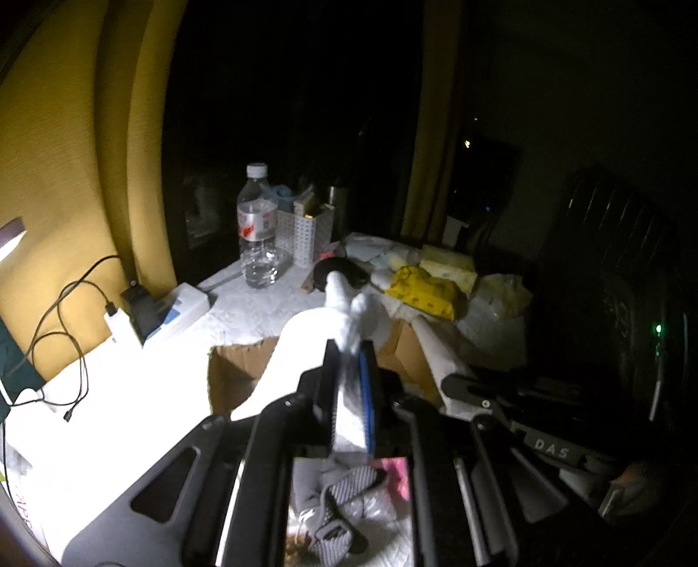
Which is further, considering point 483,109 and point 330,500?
point 483,109

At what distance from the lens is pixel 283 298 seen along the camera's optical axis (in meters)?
0.474

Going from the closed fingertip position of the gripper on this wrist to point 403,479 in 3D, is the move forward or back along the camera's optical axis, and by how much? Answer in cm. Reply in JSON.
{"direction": "forward", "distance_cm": 8.5}

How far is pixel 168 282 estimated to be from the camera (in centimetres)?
38.2

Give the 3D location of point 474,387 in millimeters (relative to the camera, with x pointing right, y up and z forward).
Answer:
(89, -74, 159)

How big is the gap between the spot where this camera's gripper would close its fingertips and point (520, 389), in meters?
0.126

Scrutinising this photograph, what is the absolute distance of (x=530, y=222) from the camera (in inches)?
69.65

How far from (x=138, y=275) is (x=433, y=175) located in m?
0.893

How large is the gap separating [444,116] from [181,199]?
2.633ft

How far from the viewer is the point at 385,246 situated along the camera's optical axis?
0.600 meters

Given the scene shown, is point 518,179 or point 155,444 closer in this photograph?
point 155,444

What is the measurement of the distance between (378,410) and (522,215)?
2277 millimetres

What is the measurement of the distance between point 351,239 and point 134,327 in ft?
1.640

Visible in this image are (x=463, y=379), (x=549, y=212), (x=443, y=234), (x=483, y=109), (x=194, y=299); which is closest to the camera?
(x=463, y=379)

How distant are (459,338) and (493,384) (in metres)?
0.314

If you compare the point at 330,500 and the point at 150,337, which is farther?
the point at 150,337

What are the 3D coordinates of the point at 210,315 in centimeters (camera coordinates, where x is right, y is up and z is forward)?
(-22.8, -5.7, 40.4)

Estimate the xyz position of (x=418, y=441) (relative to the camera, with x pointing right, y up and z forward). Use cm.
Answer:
(1.9, -4.3, 6.1)

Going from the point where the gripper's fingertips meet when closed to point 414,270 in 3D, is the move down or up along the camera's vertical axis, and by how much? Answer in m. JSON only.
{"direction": "up", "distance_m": 0.055}

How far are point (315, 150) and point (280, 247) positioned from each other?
30.1 cm

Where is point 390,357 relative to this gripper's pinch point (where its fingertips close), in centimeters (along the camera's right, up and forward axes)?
(6.6, -8.1, 25.6)

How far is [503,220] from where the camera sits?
6.074 feet

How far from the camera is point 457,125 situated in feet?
2.611

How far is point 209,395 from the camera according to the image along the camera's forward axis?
22.2 cm

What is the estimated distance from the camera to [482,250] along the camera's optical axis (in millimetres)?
1903

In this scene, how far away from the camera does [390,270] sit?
56.8 cm

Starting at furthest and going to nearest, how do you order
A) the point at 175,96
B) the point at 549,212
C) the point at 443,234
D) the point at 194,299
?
1. the point at 549,212
2. the point at 443,234
3. the point at 194,299
4. the point at 175,96
